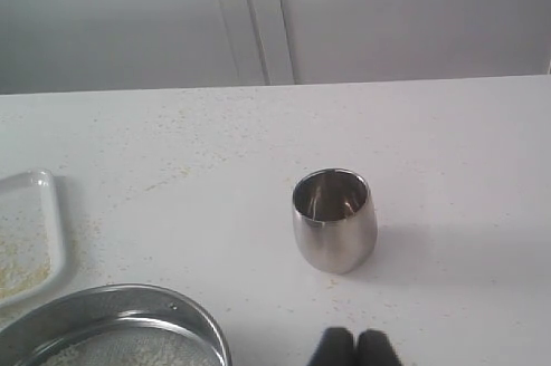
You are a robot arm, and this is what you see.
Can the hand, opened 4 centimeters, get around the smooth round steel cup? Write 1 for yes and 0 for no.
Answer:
0
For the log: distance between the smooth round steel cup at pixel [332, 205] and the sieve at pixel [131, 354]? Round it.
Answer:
about 21 centimeters
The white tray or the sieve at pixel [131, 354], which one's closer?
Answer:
the sieve
